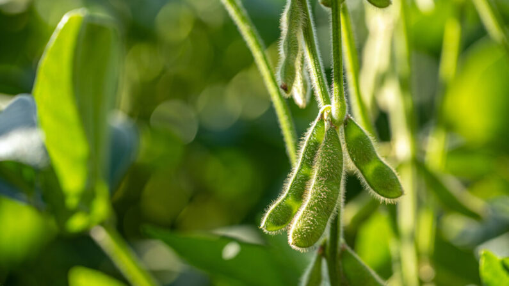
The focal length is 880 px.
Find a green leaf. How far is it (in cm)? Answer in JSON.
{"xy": [79, 111], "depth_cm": 42.1}
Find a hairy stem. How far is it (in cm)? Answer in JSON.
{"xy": [354, 72], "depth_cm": 35.1}
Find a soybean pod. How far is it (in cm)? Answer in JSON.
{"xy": [320, 193], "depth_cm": 29.1}
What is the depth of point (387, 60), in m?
0.43
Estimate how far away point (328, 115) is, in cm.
29.7
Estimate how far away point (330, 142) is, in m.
0.29
